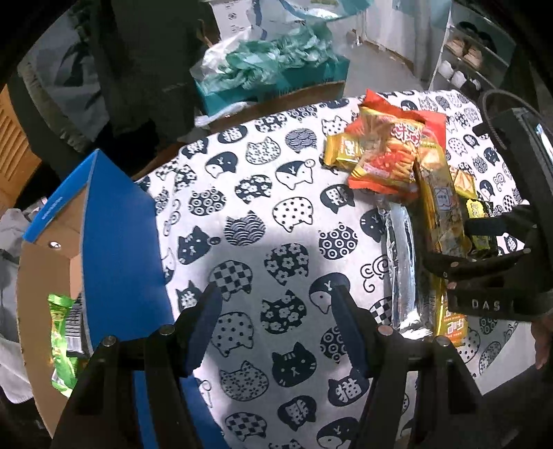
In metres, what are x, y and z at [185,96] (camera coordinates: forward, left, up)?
(0.303, 0.164, 0.250)

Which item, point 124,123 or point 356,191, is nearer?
point 356,191

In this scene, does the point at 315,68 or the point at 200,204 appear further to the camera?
the point at 315,68

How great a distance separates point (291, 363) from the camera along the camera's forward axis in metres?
0.155

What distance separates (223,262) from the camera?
18.8 centimetres

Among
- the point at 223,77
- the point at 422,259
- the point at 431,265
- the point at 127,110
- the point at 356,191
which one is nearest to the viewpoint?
the point at 431,265

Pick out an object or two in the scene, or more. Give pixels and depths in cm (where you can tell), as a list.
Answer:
- shoe rack [463,58]
- teal box [314,76]: 35.9 cm
- green snack bag [62,341]
- cat-print tablecloth [276,207]: 21.8 cm
- blue cardboard box [114,241]: 13.6 cm

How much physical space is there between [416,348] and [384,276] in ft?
0.438

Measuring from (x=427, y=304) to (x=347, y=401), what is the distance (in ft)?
0.375

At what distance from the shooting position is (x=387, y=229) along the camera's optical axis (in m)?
0.190

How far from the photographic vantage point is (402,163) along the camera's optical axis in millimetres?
160

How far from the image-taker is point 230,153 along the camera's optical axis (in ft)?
0.790

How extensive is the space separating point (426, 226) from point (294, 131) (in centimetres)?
19.0

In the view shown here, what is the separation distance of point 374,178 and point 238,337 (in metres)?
0.186

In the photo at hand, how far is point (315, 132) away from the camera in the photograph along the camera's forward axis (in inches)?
9.76

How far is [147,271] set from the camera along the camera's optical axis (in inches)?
6.78

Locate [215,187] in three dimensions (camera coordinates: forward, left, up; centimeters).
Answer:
(22.5, 6.6, 5.1)

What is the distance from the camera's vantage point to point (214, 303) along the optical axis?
103mm
